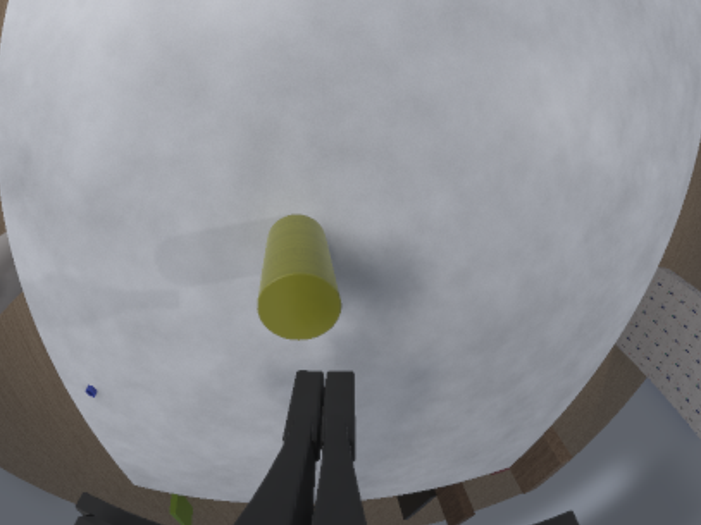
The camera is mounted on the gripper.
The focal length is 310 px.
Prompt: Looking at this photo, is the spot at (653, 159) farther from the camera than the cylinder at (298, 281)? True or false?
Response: true

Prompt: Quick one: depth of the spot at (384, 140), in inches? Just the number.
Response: 5.4

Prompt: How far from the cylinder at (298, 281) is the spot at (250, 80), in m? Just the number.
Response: 0.088

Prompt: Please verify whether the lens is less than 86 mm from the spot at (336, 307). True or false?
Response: false

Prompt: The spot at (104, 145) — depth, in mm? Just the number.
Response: 111

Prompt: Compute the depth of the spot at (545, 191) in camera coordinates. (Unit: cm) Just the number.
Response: 16.4

